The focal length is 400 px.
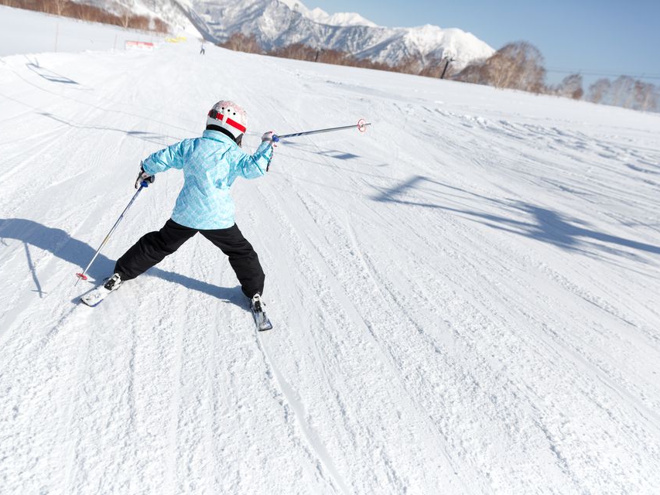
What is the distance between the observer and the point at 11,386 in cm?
203

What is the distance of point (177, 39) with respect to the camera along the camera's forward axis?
220ft

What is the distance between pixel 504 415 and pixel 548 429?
24 cm

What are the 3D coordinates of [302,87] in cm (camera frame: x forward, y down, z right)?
(1685, -676, -114)

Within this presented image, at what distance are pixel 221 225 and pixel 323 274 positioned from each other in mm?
1158

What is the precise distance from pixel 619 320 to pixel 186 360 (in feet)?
11.4

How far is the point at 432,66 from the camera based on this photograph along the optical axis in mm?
63890

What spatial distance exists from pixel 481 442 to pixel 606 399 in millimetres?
1024

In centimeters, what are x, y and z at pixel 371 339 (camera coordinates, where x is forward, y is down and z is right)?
(277, 64, 29)

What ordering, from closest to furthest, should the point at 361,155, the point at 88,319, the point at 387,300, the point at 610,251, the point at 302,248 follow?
1. the point at 88,319
2. the point at 387,300
3. the point at 302,248
4. the point at 610,251
5. the point at 361,155

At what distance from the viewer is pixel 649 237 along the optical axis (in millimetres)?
5196

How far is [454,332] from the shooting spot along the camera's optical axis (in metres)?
2.95

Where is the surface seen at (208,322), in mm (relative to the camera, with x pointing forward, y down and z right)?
(2748, 512, -833)

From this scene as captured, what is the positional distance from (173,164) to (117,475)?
5.89ft

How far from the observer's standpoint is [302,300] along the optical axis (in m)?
3.12

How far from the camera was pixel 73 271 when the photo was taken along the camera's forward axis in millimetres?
3112

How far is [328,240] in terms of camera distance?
417cm

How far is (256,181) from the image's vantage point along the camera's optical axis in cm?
561

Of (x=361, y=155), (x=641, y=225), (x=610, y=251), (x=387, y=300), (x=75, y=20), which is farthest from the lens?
(x=75, y=20)

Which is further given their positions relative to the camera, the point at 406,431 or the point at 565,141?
the point at 565,141

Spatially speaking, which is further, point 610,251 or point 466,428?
point 610,251

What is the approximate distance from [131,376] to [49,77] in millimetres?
12415
